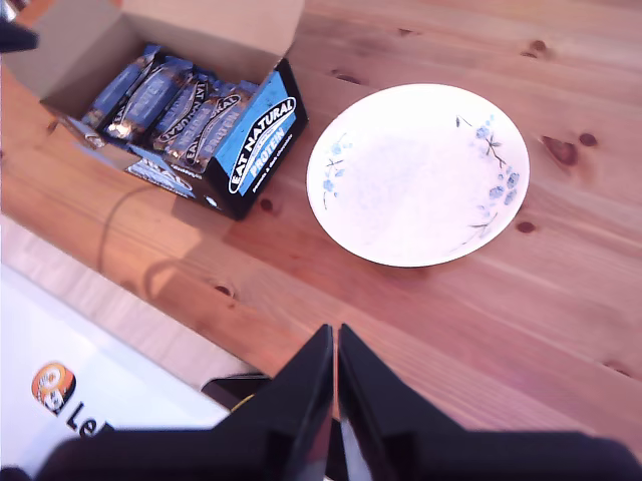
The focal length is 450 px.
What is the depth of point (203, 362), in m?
0.402
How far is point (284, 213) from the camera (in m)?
0.455
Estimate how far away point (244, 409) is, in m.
0.085
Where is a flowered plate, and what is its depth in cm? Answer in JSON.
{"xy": [417, 172], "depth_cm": 43.5}
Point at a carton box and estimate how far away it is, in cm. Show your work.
Position in the image: (239, 39)
Opposite edges: (47, 109), (304, 109)
Size in pixels = 304 - 47 = 257 px
Physical size ~ 26.2 cm
Depth = focal length * physical size / size in pixels = 450 * 26.2 / 257 = 45.9 cm
